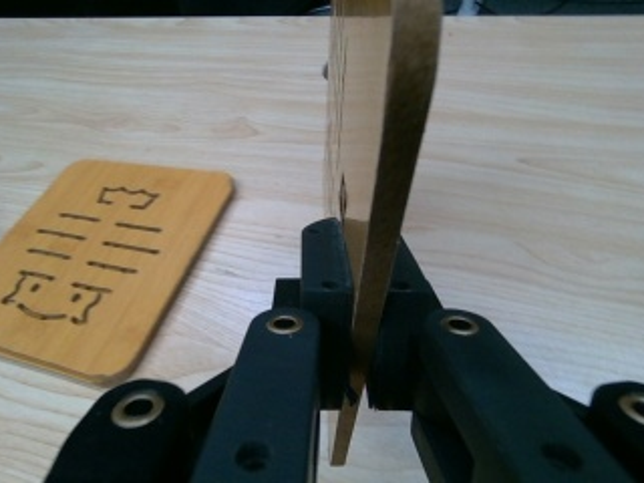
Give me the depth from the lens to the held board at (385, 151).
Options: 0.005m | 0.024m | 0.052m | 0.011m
0.052m
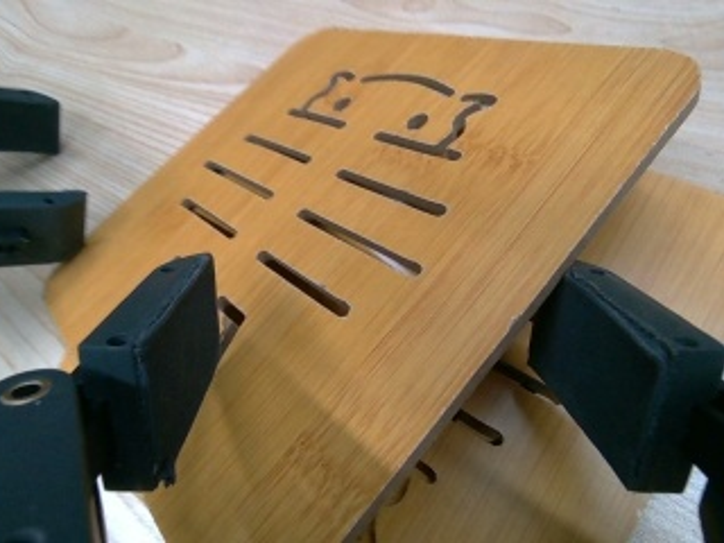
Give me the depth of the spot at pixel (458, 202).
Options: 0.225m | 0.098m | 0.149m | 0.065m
0.098m
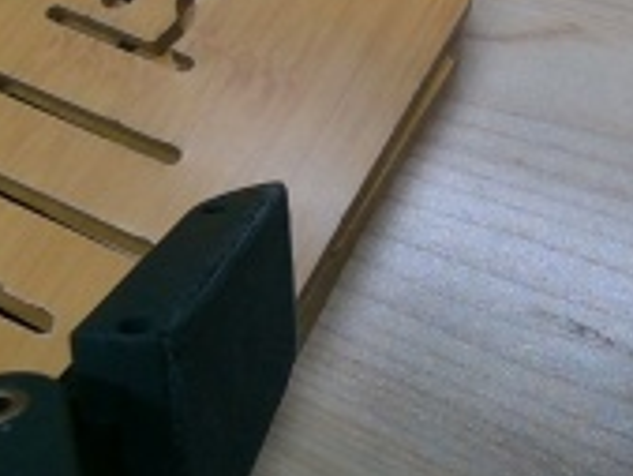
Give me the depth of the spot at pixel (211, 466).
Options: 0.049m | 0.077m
0.077m
